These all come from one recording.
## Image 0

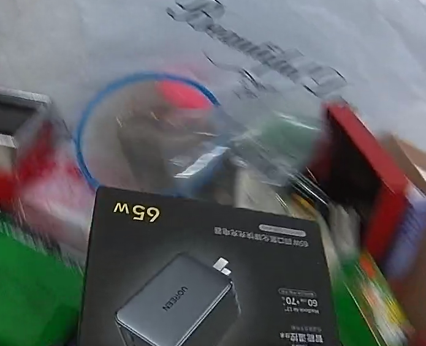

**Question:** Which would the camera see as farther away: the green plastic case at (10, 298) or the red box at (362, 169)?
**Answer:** the red box

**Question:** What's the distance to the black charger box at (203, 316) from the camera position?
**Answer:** 134 mm

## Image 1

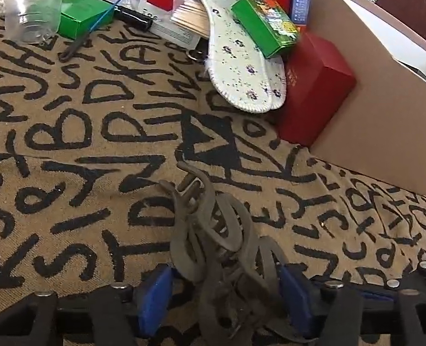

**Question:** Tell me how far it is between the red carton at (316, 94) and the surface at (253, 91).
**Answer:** 51 mm

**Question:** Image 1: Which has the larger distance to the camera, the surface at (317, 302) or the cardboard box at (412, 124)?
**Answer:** the cardboard box at (412, 124)

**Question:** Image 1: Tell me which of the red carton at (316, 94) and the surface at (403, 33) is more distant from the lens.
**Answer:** the surface at (403, 33)

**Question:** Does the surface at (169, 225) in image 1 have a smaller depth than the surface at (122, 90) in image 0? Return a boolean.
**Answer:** true

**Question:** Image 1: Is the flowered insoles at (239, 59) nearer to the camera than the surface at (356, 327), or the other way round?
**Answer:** the surface at (356, 327)

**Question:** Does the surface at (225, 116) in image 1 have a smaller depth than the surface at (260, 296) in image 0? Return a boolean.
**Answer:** false

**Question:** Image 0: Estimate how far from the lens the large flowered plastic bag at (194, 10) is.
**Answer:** 283 mm

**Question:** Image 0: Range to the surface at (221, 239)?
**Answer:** 159 mm

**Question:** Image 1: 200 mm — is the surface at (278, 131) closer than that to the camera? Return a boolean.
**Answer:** false

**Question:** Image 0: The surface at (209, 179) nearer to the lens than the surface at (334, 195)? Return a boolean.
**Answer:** true

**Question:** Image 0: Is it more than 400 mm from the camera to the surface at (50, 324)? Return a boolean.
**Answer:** false

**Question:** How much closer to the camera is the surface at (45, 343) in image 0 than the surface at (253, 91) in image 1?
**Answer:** 78 mm

